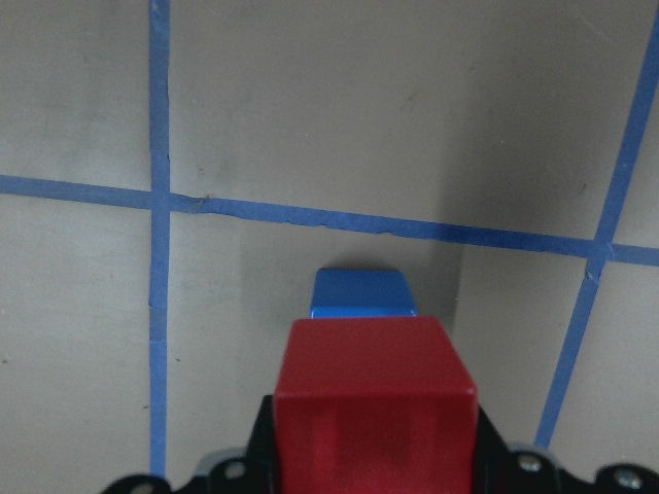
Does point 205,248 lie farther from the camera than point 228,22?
Yes
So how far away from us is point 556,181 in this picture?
~246 millimeters
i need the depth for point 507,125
~238 millimeters
